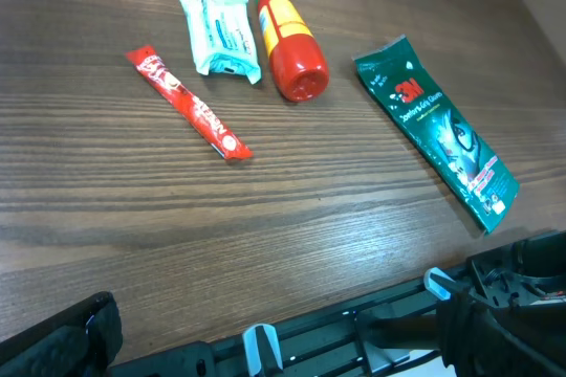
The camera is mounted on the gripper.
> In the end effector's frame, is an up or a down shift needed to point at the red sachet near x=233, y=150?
Down
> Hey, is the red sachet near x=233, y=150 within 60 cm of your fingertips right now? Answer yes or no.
Yes
